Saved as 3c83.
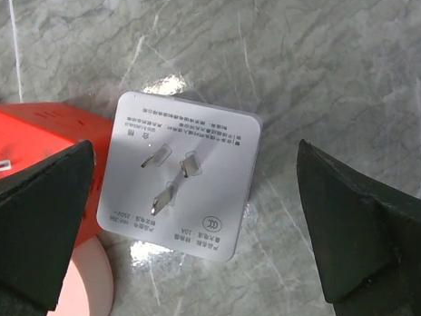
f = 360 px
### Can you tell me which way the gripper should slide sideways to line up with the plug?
Left.

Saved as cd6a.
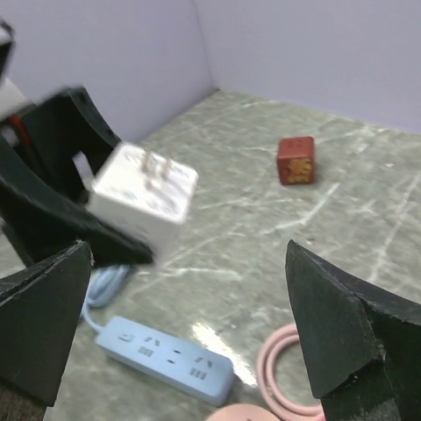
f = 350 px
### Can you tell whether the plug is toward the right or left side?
Left.

